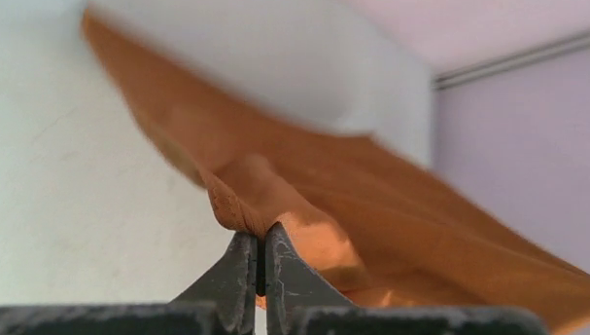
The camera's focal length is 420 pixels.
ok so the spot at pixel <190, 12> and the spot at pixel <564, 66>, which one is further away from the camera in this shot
The spot at pixel <564, 66>
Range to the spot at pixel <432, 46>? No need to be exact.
Approx. 920 mm
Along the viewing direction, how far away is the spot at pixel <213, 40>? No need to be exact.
Approx. 573 mm
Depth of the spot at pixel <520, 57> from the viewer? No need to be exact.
Approx. 918 mm
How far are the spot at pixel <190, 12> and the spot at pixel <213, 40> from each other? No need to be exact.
Approx. 47 mm
